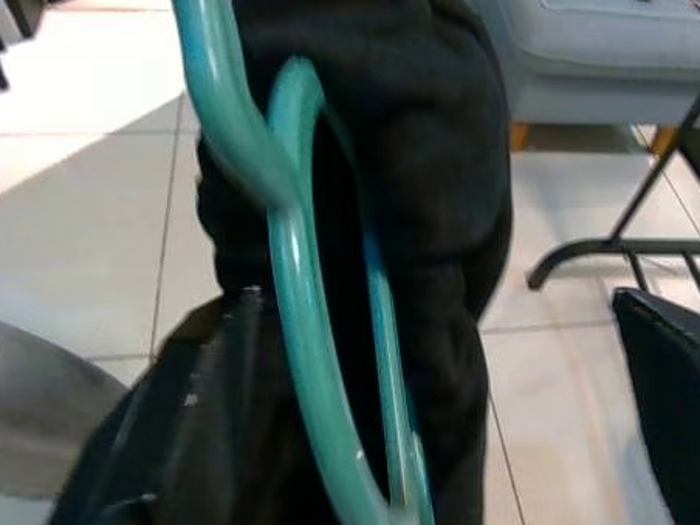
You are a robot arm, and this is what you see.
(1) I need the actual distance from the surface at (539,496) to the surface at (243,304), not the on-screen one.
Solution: The 3D distance between the surface at (539,496) and the surface at (243,304) comes to 92.4 centimeters.
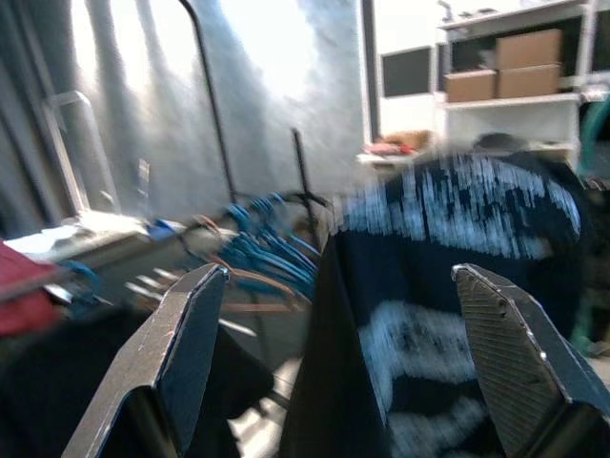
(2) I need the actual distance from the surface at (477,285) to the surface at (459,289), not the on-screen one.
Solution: The 3D distance between the surface at (477,285) and the surface at (459,289) comes to 1.4 centimeters.
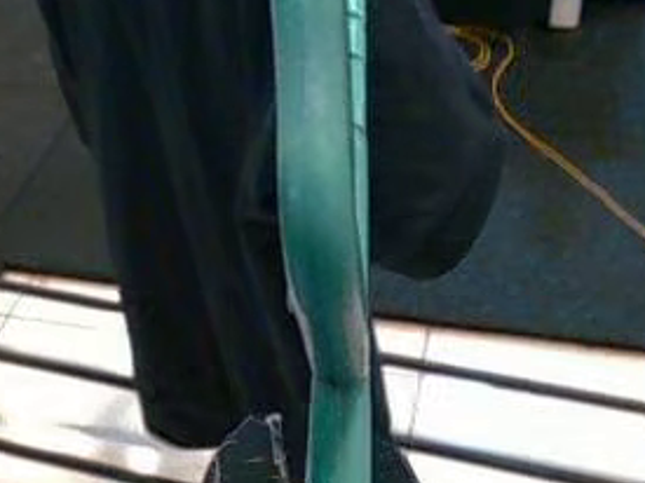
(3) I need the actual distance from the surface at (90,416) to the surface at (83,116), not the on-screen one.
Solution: The 3D distance between the surface at (90,416) and the surface at (83,116) comes to 55.2 centimeters.
